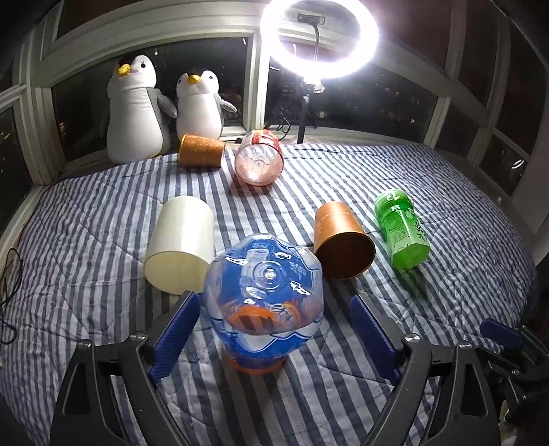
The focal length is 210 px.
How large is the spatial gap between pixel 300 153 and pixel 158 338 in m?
0.495

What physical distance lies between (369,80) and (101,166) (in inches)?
35.53

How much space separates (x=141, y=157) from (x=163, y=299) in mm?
382

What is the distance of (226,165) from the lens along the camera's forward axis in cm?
41.5

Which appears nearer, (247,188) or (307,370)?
(307,370)

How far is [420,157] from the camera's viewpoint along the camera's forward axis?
57.1 centimetres

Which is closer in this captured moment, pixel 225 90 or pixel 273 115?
pixel 225 90

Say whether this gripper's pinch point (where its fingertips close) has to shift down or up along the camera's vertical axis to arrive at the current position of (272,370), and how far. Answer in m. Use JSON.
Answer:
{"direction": "down", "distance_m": 0.093}

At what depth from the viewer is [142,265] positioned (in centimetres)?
23.0

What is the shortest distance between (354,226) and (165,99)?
1.640 ft

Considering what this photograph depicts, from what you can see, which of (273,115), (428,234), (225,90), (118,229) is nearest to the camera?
(118,229)

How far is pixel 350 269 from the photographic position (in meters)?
0.243

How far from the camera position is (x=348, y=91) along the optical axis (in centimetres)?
58.4

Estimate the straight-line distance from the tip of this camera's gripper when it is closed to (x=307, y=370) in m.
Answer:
0.107

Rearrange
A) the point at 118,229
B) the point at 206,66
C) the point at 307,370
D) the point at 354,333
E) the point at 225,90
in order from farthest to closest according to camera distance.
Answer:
1. the point at 225,90
2. the point at 206,66
3. the point at 118,229
4. the point at 354,333
5. the point at 307,370

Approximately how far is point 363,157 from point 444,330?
47.2 centimetres

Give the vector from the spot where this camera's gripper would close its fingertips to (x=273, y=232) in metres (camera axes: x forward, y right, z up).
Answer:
(0.164, -0.003, 0.036)

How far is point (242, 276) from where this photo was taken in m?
0.095

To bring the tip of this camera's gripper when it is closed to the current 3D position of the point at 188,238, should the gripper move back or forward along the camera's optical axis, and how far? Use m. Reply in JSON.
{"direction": "forward", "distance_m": 0.055}

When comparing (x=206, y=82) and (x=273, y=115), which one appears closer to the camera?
(x=206, y=82)

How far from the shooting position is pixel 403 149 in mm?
594

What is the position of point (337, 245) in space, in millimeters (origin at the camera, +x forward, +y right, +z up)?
(234, 70, -14)

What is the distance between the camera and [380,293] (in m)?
0.236

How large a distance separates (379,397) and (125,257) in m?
0.346

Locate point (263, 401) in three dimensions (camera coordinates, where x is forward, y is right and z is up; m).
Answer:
(0.144, -0.011, -0.149)

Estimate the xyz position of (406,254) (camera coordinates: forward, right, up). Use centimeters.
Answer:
(24.0, 17.3, -2.7)

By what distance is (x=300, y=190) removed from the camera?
37.5 centimetres
